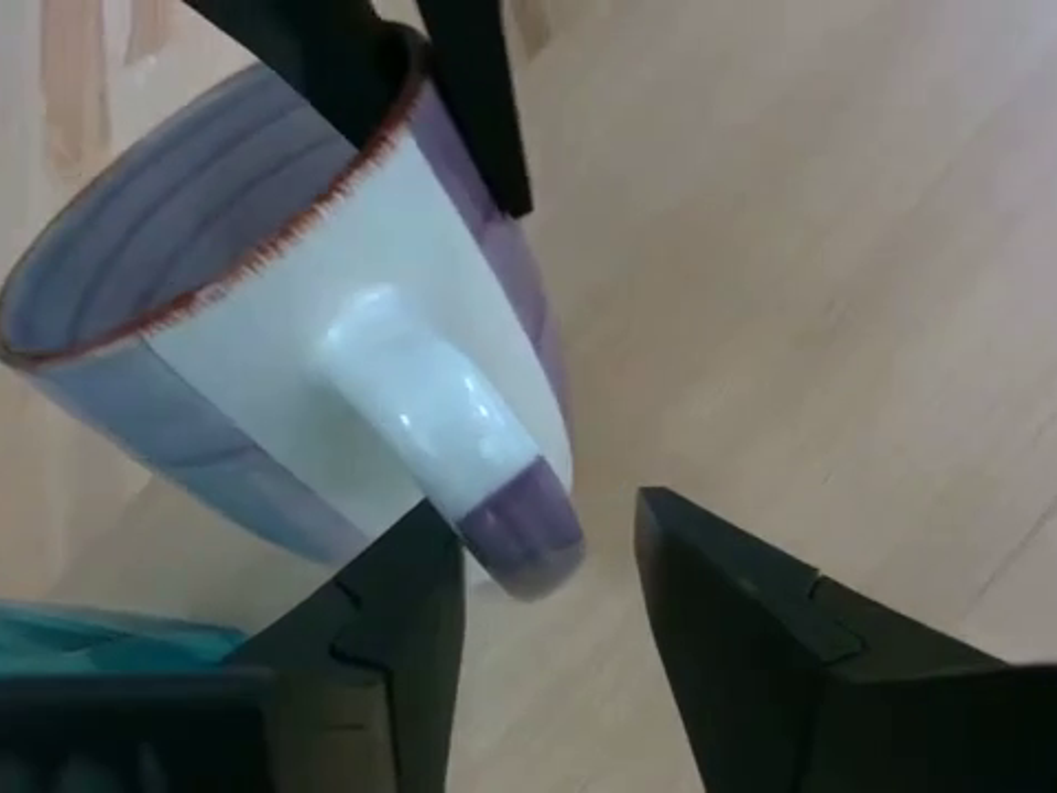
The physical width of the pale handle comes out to 1.5 centimetres.
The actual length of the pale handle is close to 4.8 centimetres.
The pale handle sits 9.1 centimetres from the camera.
